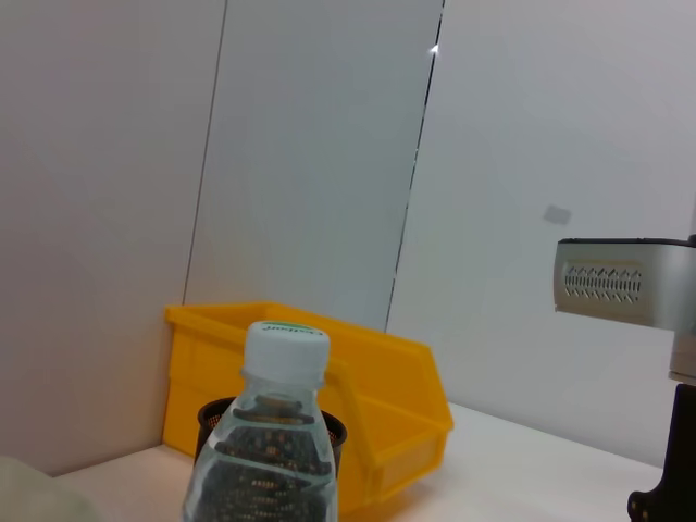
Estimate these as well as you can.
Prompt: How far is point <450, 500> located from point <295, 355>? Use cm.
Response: roughly 38.2cm

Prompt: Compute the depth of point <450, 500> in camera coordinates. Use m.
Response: roughly 0.560m

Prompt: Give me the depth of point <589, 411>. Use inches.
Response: roughly 31.4in

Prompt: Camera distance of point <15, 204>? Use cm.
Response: roughly 42.1cm

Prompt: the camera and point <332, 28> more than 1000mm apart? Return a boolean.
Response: false

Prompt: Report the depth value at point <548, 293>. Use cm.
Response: roughly 81.7cm

